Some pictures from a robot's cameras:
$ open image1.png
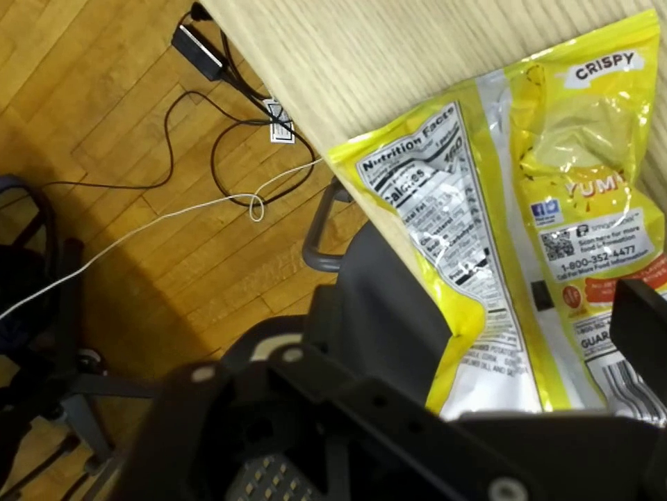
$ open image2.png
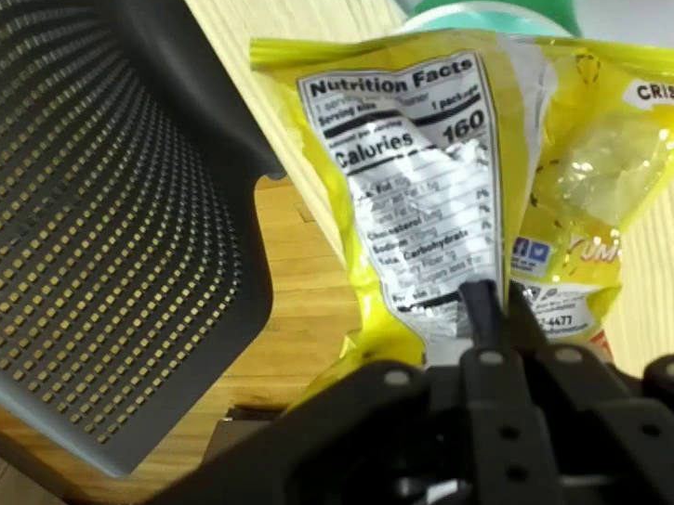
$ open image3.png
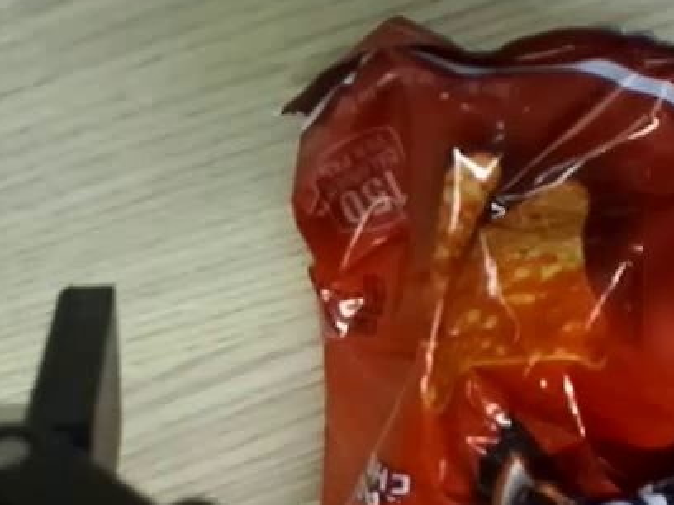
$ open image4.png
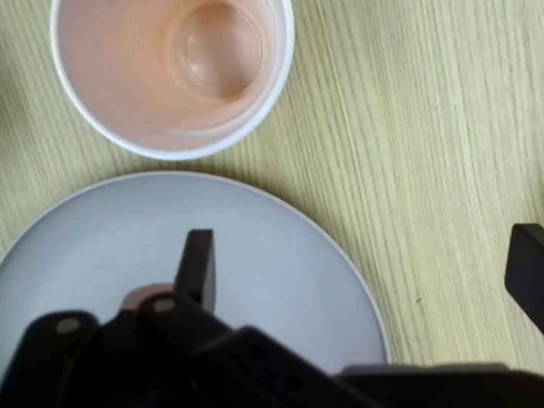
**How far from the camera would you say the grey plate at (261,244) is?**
13.1 in.

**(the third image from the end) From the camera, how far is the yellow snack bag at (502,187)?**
6.0 in.

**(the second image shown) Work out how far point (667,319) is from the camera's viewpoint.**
19.4 in.

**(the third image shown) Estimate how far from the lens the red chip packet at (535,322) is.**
8.4 in.

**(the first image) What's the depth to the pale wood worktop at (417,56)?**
8.2 in.

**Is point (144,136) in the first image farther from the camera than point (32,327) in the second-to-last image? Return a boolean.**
True

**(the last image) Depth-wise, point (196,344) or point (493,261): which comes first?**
Point (196,344).

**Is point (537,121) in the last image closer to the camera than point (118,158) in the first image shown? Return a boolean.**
True

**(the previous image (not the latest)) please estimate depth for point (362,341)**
9.3 in.

